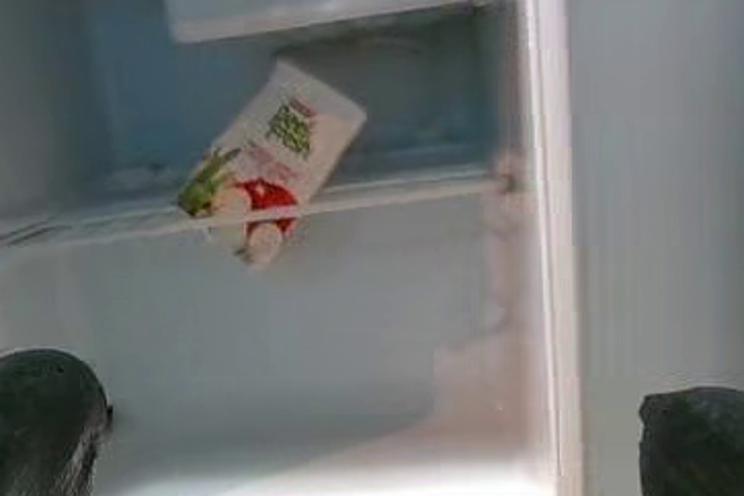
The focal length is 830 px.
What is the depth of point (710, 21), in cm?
26.4
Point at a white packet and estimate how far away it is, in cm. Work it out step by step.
Location: (267, 160)
Edges: (229, 220), (324, 82)
Span in pixels = sqrt((324 - 229)^2 + (220 - 82)^2) = 168 px
Real span: about 11.2 cm
Depth = focal length * real span / span in pixels = 830 * 11.2 / 168 = 55.3 cm
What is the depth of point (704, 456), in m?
0.087
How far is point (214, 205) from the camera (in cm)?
53.5
